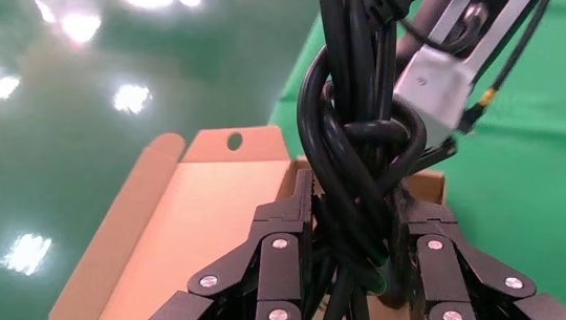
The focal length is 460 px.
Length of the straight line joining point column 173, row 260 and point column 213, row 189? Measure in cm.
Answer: about 10.1 centimetres
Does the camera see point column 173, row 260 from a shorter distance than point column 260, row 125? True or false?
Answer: true
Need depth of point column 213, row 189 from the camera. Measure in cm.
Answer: about 58.4 centimetres
